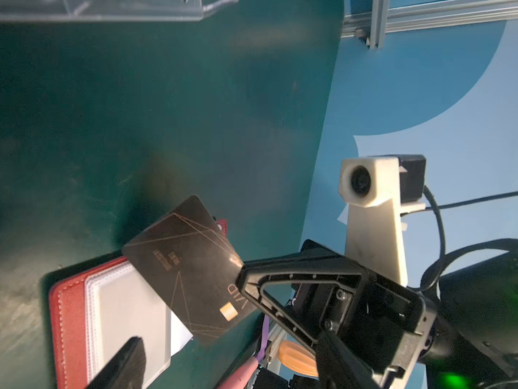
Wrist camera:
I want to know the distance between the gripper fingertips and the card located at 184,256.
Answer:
My estimate: 5.8 cm.
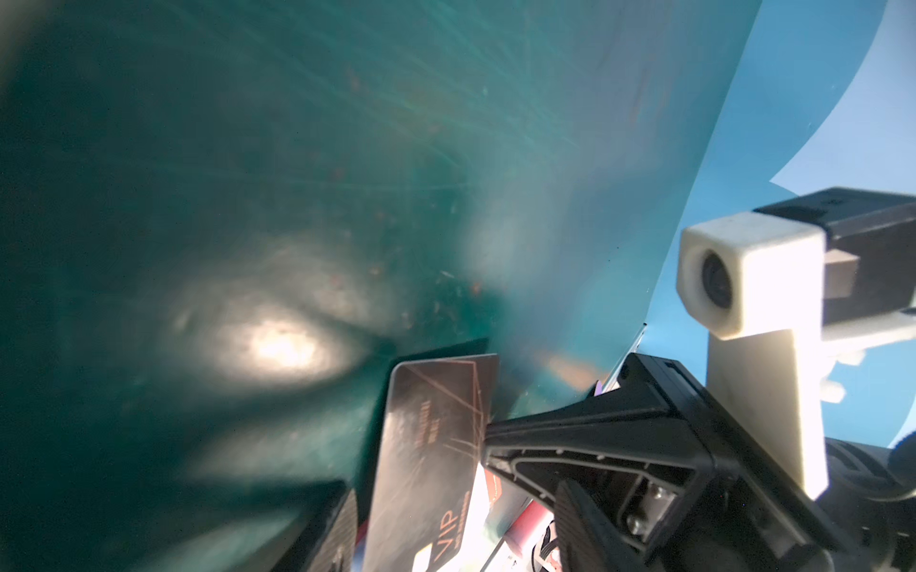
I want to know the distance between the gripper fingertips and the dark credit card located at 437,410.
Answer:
My estimate: 2.1 cm.
